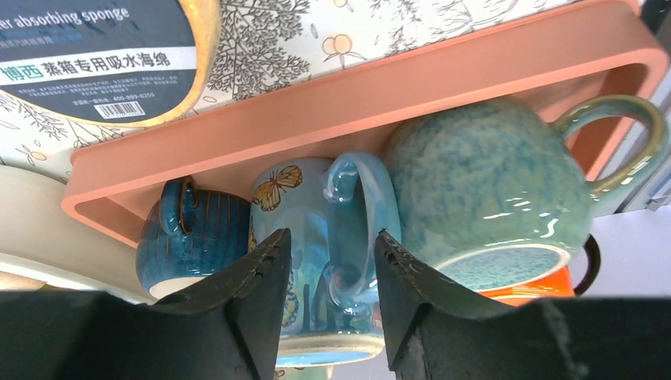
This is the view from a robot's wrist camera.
**Seen from the camera, which is farther off, the spot at [468, 141] or the spot at [125, 151]?**
The spot at [125, 151].

**What's the 3D distance the spot at [125, 151] to the spot at [171, 196]?**
4.1 cm.

**Please compute the straight-line distance between the spot at [51, 233] and the spot at [262, 194].**
13.6 cm.

**Estimate the extra distance from the camera to the spot at [647, 192] compared with the spot at [51, 233].**
10.7 cm.

**Tell me how far into the scene the spot at [84, 171] sits, measured from the camera.**
21.3 cm.

**what depth is the spot at [171, 196] at**
20.8 cm.

**Estimate the true distance between the spot at [647, 192] and the spot at [84, 171].**
47.1 cm.

